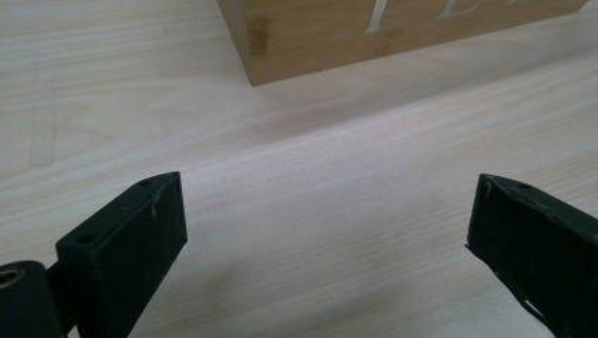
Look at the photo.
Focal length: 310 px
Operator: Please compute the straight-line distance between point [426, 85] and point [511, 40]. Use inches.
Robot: The distance is about 3.0 in.
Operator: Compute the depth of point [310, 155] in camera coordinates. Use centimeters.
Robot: Somewhere near 13.7 cm.
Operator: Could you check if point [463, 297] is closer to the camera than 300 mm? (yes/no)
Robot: Yes
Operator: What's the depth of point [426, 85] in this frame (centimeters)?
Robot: It's 16.3 cm away.
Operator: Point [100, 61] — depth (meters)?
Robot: The depth is 0.158 m.
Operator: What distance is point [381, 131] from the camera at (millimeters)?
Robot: About 146 mm.
